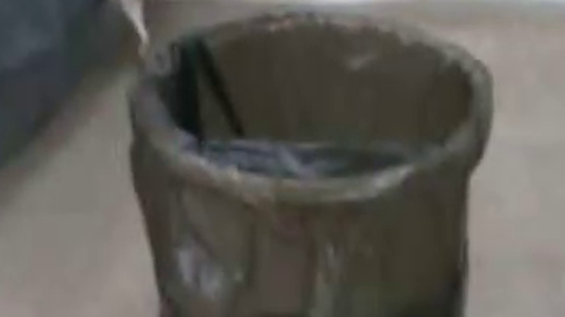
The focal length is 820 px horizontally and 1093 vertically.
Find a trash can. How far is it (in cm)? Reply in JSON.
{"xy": [314, 282], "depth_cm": 49.1}
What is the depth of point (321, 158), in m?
0.488
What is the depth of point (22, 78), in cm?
110.3
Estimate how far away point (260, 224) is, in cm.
48.0
